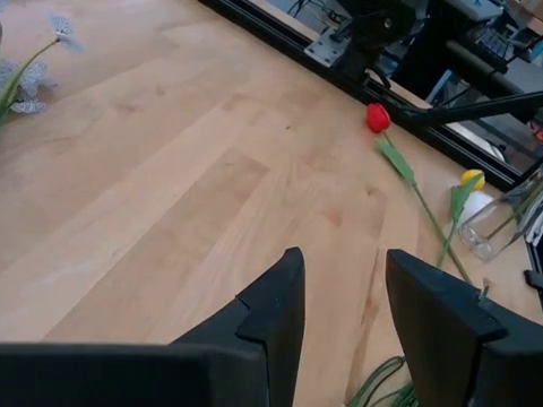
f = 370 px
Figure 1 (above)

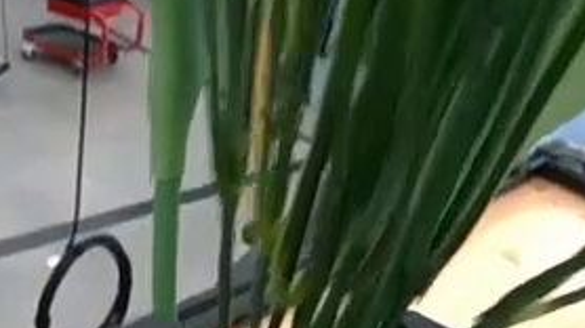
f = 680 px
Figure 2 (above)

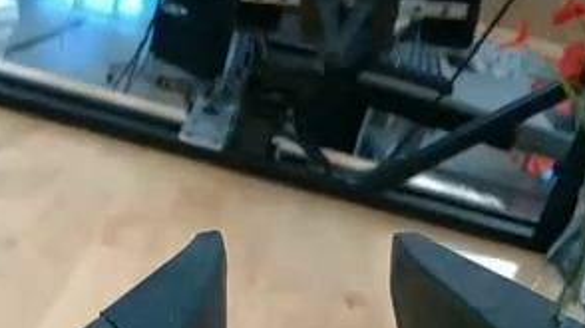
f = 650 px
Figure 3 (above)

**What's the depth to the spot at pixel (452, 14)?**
~48.1 cm.

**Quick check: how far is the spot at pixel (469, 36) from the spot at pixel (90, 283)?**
~32.7 cm.

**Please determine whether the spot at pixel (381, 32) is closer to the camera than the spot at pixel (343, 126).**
Yes.

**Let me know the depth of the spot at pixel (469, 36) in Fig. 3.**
~49.0 cm.

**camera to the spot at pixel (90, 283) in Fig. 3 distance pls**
~43.4 cm.

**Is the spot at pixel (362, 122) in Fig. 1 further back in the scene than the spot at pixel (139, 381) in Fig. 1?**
Yes.

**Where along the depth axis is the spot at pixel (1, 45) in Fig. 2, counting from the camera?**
~300.2 cm.

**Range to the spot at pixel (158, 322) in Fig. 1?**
~24.6 cm.

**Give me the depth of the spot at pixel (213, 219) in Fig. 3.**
~58.5 cm.

